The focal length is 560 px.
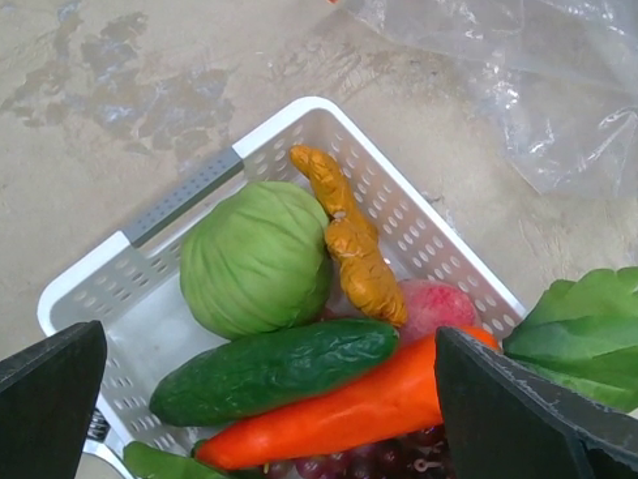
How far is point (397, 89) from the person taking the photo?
43.9cm

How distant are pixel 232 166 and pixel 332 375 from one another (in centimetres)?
13.2

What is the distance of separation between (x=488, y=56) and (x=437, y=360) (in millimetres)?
368

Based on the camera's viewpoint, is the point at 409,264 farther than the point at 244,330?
Yes

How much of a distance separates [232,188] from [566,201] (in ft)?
0.818

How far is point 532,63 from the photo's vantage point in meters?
0.452

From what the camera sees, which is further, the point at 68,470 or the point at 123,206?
the point at 123,206

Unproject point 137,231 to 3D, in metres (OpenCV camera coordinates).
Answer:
(-0.102, -0.004, 0.313)

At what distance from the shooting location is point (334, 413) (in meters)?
0.287

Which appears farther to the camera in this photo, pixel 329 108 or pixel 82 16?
pixel 82 16

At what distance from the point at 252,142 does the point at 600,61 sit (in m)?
0.304

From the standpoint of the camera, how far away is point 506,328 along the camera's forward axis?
33.0 cm

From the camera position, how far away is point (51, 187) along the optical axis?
403 mm

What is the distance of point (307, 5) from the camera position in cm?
45.5

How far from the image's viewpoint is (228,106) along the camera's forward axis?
42.7cm

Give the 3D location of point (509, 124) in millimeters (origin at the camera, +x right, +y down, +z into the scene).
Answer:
(145, -88, 437)

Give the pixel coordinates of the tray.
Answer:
[127, 273]

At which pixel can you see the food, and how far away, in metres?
[349,410], 0.285 metres

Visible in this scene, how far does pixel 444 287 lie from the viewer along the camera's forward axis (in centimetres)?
33.1
